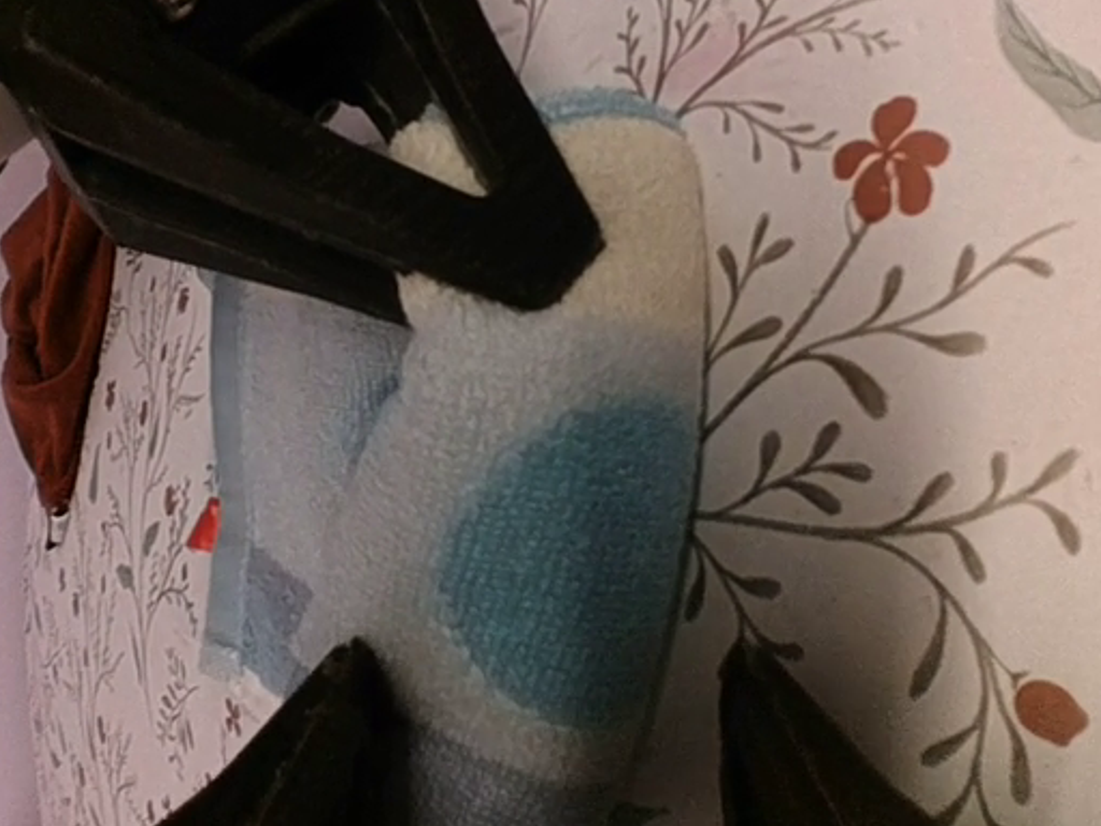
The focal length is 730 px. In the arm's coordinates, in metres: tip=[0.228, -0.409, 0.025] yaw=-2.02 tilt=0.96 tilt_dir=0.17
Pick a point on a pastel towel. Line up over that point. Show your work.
Pastel towel: at (459, 491)
Going straight down, the gripper lands at: (549, 681)
Offset right in the image ≈ -0.001 m
Offset up in the image ≈ 0.026 m
Image right, in the arm's axes = (cos(yaw), sin(yaw)) = (cos(-2.02), sin(-2.02)) = (-0.434, -0.901)
Image up, in the arm's axes = (-sin(yaw), cos(yaw)) = (0.901, -0.434)
Move = offset right * image right + offset up * image up = -0.001 * (-0.434, -0.901) + 0.026 * (0.901, -0.434) = (0.024, -0.010) m
Goal = tip + move = (0.228, -0.409) + (0.024, -0.010) = (0.252, -0.419) m
Distance to move = sqrt(0.024^2 + (-0.010)^2) = 0.026 m
Lined up before moving (within 0.02 m)? 0.026 >= 0.02, so no
